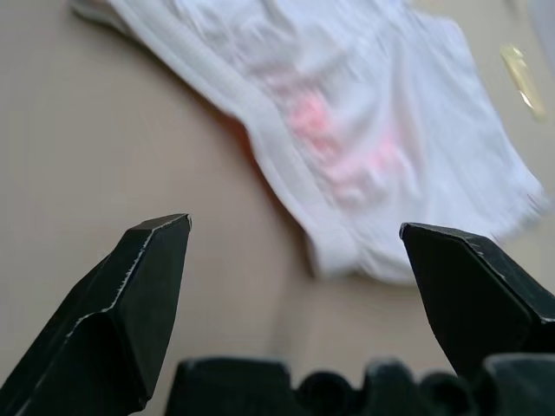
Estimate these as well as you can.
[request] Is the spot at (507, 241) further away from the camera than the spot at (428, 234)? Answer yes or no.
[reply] yes
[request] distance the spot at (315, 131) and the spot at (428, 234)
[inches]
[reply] about 5.5 inches
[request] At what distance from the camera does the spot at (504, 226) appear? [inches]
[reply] about 12.5 inches
